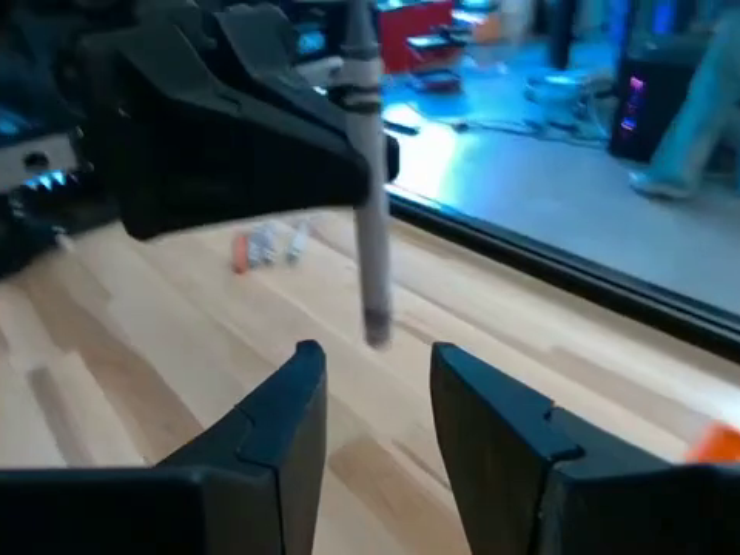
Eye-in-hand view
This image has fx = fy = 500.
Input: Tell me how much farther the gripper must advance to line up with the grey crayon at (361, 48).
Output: 2.3 cm
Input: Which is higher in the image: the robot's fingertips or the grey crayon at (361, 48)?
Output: the grey crayon at (361, 48)
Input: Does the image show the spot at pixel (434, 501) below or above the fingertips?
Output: below
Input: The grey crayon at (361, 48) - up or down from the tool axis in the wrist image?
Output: up
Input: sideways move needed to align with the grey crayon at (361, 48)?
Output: left 0.6 cm
